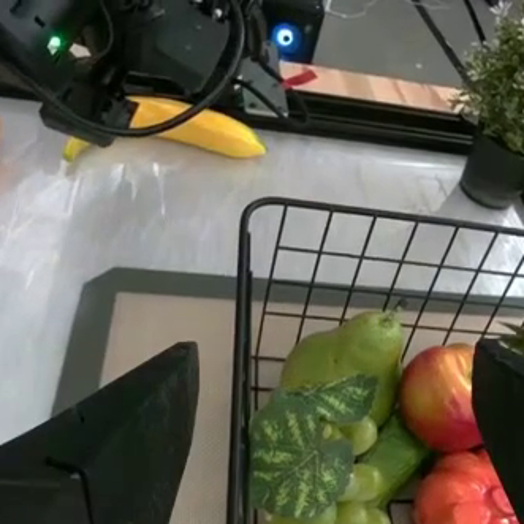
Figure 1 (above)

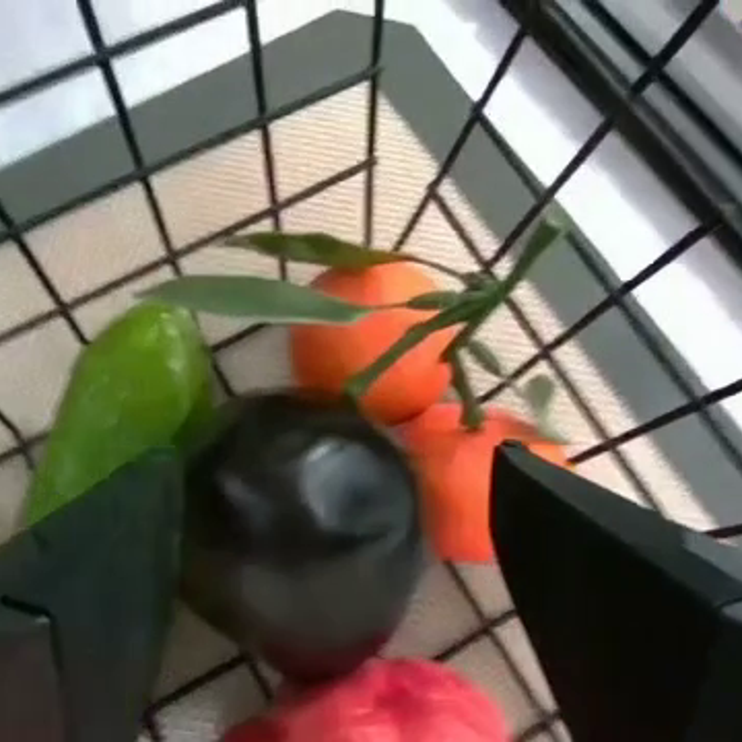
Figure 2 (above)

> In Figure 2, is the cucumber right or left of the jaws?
left
